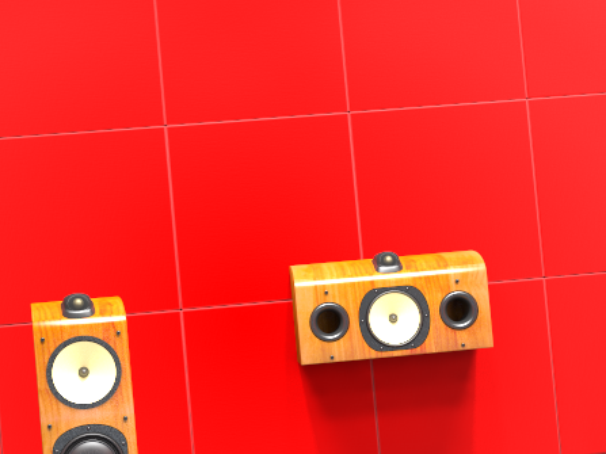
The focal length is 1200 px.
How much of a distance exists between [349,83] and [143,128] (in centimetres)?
57

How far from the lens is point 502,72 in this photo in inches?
131

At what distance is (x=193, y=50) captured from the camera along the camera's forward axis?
330 cm

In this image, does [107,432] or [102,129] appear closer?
[107,432]

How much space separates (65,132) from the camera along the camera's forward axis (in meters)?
3.27

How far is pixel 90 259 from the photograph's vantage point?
3244 millimetres

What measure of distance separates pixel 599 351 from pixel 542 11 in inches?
37.9

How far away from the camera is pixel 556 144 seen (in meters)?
3.33

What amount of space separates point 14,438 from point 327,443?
830 millimetres

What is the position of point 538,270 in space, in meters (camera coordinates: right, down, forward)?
(0.65, 0.12, 3.30)

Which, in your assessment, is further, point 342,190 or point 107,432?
point 342,190

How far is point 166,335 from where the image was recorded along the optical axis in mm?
3237

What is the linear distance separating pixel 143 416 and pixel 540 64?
4.78ft

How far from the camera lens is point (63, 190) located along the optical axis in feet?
10.7

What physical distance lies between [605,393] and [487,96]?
89 cm

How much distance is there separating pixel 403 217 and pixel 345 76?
1.37 feet

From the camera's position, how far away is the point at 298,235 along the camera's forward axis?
3.27 metres

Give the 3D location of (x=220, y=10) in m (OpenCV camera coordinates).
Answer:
(-0.22, -0.59, 3.31)

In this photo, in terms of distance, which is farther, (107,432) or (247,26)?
(247,26)

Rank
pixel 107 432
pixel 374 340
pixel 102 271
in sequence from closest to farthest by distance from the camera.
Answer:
pixel 107 432 < pixel 374 340 < pixel 102 271

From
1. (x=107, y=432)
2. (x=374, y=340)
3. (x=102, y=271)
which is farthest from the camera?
(x=102, y=271)

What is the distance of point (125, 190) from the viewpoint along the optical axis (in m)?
3.26

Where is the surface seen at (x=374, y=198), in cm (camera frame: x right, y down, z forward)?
(20, -8, 329)
